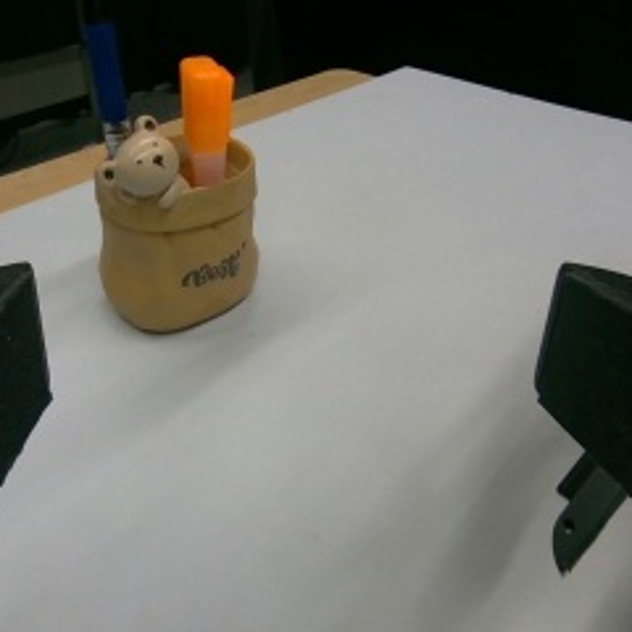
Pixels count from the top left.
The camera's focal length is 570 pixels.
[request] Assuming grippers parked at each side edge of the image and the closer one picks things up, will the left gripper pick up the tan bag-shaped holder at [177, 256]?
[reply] Yes
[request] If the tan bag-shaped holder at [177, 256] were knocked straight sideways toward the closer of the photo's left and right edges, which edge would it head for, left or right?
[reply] Left
